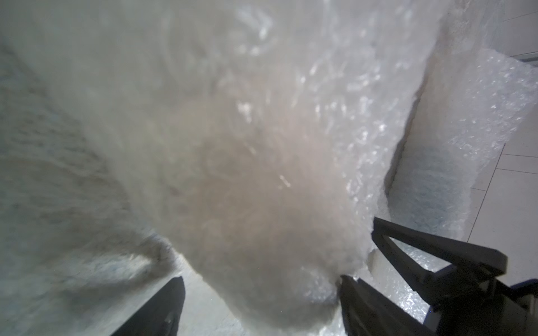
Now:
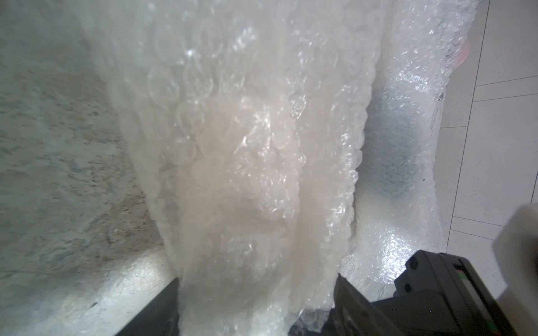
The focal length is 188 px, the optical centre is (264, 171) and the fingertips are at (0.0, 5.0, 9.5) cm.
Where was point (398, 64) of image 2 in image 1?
[453, 130]
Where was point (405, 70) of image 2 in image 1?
[459, 136]
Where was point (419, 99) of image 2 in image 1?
[466, 167]
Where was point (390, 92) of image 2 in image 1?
[438, 153]
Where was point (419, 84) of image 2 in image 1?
[469, 152]
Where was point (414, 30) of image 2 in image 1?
[476, 102]
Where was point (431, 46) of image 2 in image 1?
[490, 119]
